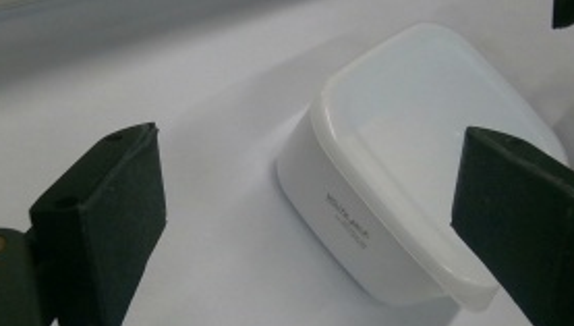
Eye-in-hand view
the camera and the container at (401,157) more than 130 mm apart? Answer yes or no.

Yes

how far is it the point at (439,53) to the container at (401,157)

About 77 mm

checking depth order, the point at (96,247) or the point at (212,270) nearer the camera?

The point at (96,247)

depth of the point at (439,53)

About 234 mm

